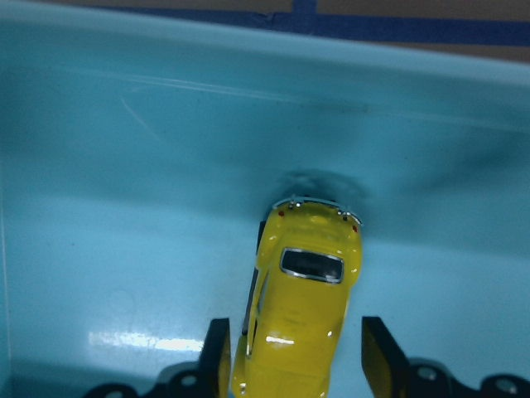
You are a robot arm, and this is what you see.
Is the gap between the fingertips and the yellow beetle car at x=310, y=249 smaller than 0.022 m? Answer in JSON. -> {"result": false}
